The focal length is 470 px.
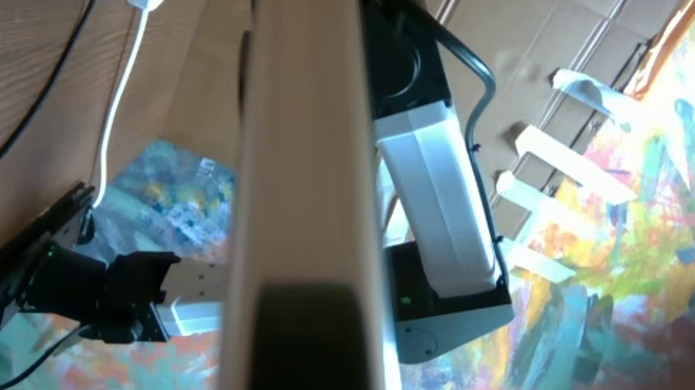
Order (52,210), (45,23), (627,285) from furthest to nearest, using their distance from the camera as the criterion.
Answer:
(627,285)
(52,210)
(45,23)

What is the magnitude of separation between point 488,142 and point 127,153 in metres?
0.739

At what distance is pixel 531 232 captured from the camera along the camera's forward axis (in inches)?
45.76

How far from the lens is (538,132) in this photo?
3.424 feet

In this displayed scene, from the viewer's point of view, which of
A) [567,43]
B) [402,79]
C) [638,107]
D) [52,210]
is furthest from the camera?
[638,107]

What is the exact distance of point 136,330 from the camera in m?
0.418

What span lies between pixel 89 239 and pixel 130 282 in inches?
8.15

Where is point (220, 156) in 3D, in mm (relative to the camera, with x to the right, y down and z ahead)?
(-280, -85, 1007)

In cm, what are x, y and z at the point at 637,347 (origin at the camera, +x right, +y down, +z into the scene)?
(79.4, 42.0, 134.9)

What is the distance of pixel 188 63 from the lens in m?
0.910

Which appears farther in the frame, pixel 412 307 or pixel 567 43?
pixel 567 43

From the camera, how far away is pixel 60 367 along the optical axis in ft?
4.131

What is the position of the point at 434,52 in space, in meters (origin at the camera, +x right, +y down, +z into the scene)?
(0.049, -0.082, 0.265)

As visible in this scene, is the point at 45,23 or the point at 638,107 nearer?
the point at 45,23

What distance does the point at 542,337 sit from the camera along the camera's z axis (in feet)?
4.316

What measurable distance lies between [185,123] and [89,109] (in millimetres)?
490

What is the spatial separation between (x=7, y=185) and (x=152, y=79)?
0.370 metres

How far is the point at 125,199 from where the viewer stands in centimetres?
103.0

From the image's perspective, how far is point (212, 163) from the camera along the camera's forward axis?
101.2 cm

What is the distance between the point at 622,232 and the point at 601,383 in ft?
1.649

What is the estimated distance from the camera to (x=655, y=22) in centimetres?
95.7

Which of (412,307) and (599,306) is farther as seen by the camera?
(599,306)
